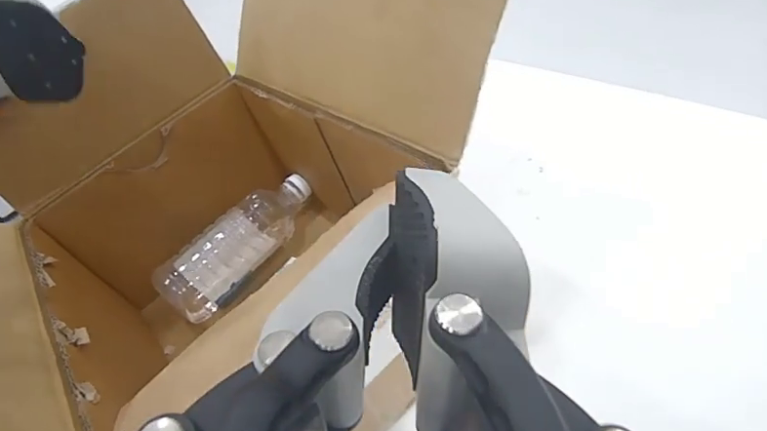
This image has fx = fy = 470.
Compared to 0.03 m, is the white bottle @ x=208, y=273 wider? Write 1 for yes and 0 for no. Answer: 1
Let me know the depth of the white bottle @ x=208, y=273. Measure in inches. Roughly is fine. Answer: ~18 in.
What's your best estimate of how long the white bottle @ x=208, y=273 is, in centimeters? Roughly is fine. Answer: ~17 cm.
